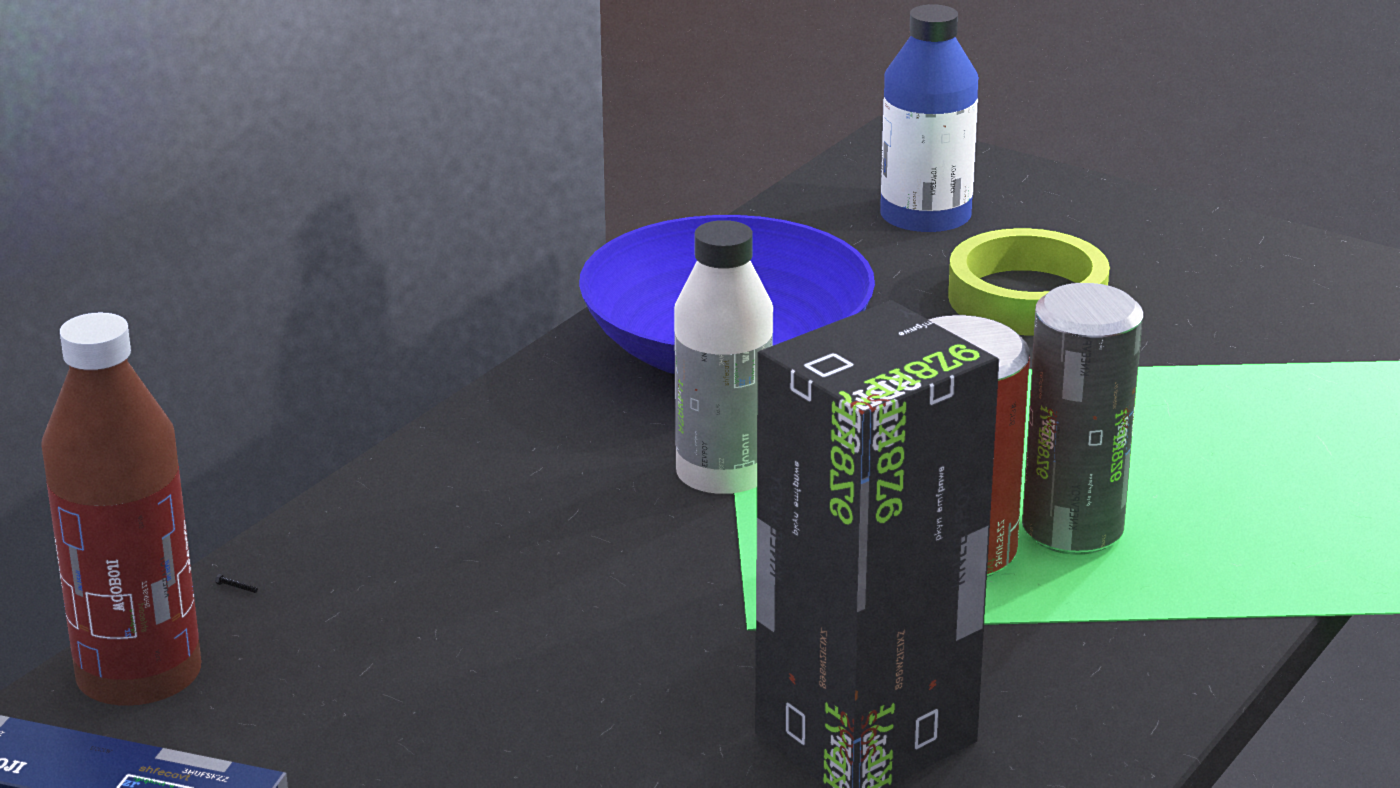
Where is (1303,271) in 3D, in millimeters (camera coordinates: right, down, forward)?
(374, -76, 1659)

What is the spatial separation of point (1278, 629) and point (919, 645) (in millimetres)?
232

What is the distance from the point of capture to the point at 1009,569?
1366 mm

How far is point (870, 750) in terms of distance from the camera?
119.2 cm

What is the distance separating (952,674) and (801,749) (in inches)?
3.03

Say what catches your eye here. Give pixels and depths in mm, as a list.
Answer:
- can [1081,417]: 1334 mm
- bottle [929,127]: 1674 mm

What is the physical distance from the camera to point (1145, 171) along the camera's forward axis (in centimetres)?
358.7

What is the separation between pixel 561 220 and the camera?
202.5 centimetres

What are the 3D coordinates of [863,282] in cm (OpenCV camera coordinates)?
(9.5, -6.5, 156.1)

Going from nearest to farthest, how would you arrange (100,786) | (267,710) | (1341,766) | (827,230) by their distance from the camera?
(100,786), (267,710), (827,230), (1341,766)

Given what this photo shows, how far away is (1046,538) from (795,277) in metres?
0.30

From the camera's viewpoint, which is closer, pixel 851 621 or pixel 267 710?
pixel 851 621

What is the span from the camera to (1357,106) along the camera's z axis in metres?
3.77

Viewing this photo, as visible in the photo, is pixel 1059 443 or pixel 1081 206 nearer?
pixel 1059 443

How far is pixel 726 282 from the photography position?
138.1 centimetres

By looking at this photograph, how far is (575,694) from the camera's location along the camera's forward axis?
1.28m

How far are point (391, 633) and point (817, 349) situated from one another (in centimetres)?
30.0

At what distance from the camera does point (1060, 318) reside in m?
1.32
